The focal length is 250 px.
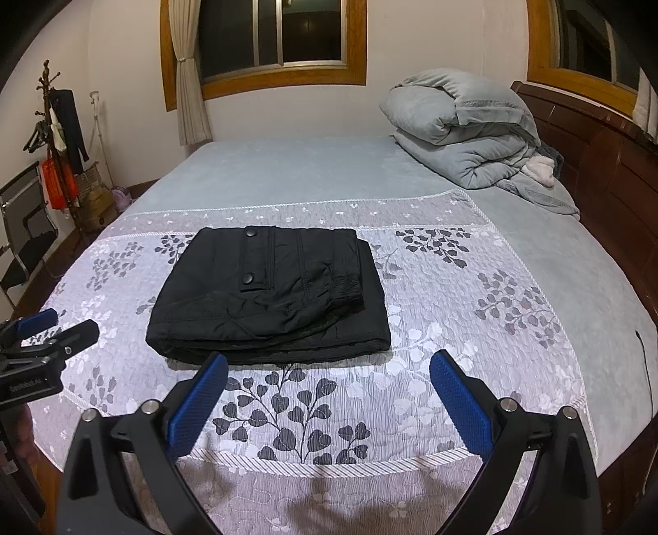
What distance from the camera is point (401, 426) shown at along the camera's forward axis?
25.5 centimetres

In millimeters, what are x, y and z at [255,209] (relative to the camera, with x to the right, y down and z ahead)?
(-207, -201, 680)

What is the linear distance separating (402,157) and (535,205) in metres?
0.614

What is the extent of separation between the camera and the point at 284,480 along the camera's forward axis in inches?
8.23

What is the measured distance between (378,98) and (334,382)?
2042mm

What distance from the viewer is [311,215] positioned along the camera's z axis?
25.24 inches

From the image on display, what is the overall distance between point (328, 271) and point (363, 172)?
2.171 feet

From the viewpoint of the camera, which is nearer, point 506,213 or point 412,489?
point 412,489

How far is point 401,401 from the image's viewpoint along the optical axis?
0.903ft

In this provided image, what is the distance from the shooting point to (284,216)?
2.108ft

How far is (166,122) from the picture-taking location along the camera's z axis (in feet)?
5.160

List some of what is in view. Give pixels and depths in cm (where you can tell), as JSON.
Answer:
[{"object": "pale blue sheet", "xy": [288, 173], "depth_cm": 87.7}, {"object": "black chair", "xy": [25, 239]}, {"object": "rolled grey duvet", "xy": [469, 136], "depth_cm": 74.9}, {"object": "wooden headboard", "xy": [609, 165]}]

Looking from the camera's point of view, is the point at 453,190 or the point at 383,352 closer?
the point at 383,352

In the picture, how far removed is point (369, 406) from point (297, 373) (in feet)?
0.328

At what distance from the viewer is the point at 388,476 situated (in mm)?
211

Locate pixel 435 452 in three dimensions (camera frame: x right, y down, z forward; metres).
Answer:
(0.126, 0.202, 0.227)

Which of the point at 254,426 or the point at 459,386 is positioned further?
the point at 254,426

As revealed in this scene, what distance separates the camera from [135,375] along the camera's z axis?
27.8 centimetres
